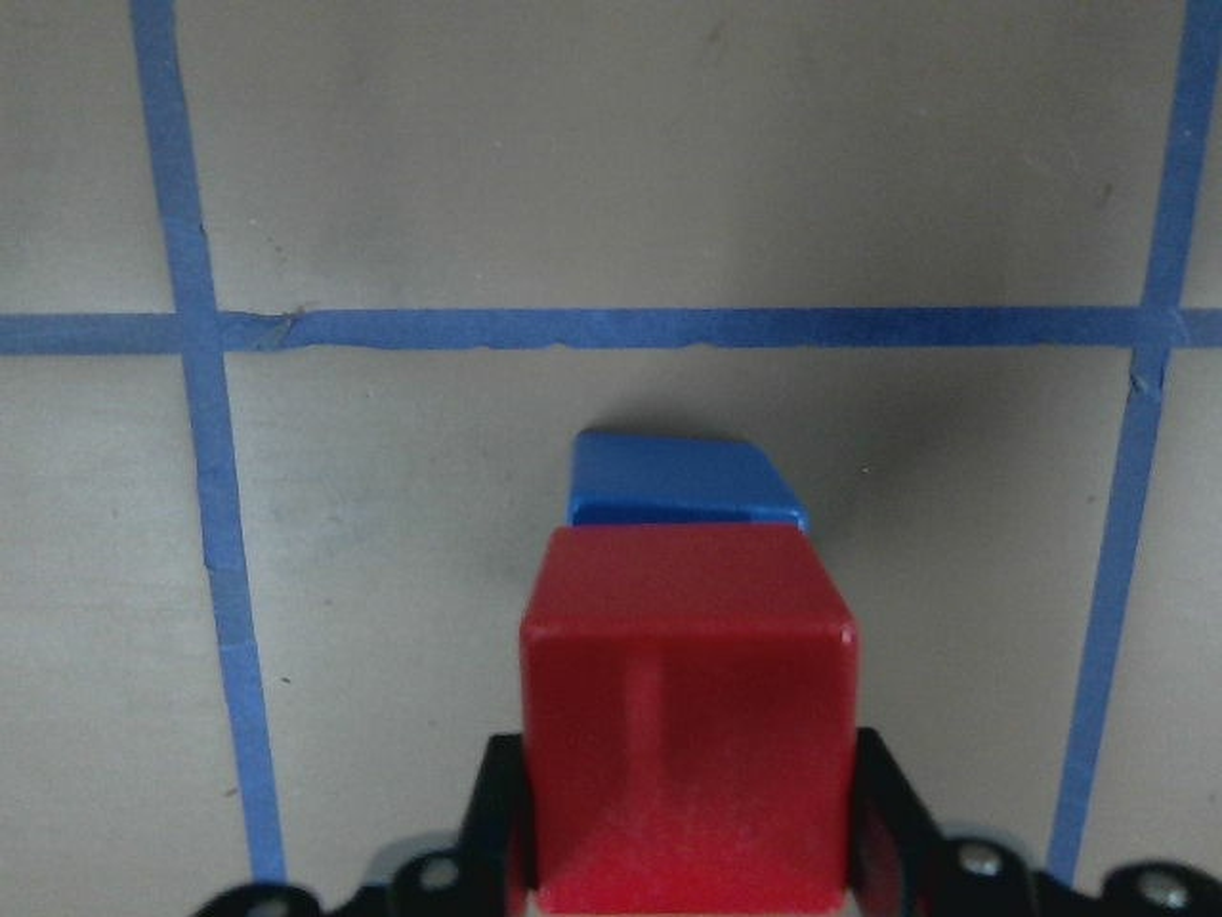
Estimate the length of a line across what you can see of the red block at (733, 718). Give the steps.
Real size ≈ 4.8 cm
Endpoints: (526, 718), (854, 718)
Size in the image = 854 - 526 = 328 px
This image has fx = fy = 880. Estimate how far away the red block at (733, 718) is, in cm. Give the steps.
Distance = focal length · real size / size in the image = 880 · 4.8 / 328 = 12.9 cm
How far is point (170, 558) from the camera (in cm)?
23.1
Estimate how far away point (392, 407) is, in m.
0.222
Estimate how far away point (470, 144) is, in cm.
20.5
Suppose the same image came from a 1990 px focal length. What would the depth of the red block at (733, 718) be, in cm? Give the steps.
Distance = focal length · real size / size in the image = 1990 · 4.8 / 328 = 29.1 cm
